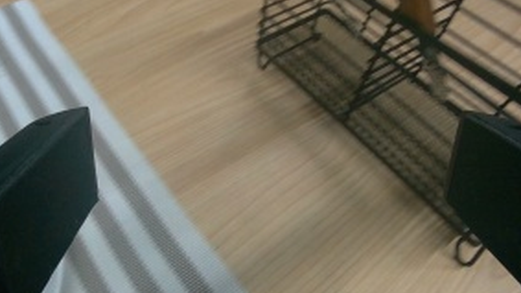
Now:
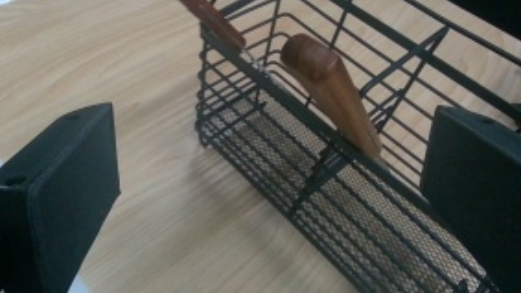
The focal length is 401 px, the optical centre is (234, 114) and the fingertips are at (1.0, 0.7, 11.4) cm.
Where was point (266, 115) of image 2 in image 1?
[325, 41]
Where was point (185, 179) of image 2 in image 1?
[244, 95]
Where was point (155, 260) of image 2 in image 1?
[216, 158]
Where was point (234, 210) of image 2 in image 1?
[290, 123]
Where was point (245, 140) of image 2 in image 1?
[305, 62]
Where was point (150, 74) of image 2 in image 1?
[213, 8]
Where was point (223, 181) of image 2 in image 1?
[280, 99]
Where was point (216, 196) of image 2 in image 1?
[273, 110]
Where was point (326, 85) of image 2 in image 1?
out of view
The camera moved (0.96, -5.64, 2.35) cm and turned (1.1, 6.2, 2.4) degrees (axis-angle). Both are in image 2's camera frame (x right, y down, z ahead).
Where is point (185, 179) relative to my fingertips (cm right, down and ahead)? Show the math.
Match in image 1: (244, 95)
Lens distortion: small
Without the rotation = (244, 95) rotated by (-1.1, -6.2, -2.4) degrees = (200, 103)
Shift in y = 103 - 179 = -76 px
Pixels from centre = 103 - 114 = -11 px
Depth = (focal length * move down - pixels from centre * move ahead) / shift = (401 * (-5.64) - (-11) * 2.35) / (-76) = (-2261.64 - (-25.85)) / (-76) = -2235.79 / (-76) = 29.4 cm
Right of the camera = (x - centre x) * depth / focal length = (185 - 234) * 29.4 / 401 = -3.6 cm
Down from the camera = (y - centre y) * depth / focal length = (179 - 114) * 29.4 / 401 = 4.8 cm
Offset = (right, down, depth) - fingertips = (-3.6, 4.8, 29.4) - (1.0, 0.7, 11.4) = (-4.6, 4.1, 18.0) cm
Between the fingers? no
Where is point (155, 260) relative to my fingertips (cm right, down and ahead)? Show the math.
Match in image 1: (216, 158)
Lens distortion: small
Without the rotation = (216, 158) rotated by (-1.1, -6.2, -2.4) degrees = (174, 168)
Shift in y = 168 - 260 = -92 px
Pixels from centre = 168 - 114 = 54 px
Depth = (focal length * move down - pixels from centre * move ahead) / shift = (401 * (-5.64) - 54 * 2.35) / (-92) = (-2261.64 - 126.9) / (-92) = -2388.54 / (-92) = 26.0 cm
Right of the camera = (x - centre x) * depth / focal length = (155 - 234) * 26.0 / 401 = -5.1 cm
Down from the camera = (y - centre y) * depth / focal length = (260 - 114) * 26.0 / 401 = 9.5 cm
Offset = (right, down, depth) - fingertips = (-5.1, 9.5, 26.0) - (1.0, 0.7, 11.4) = (-6.1, 8.8, 14.6) cm
Between the fingers? no
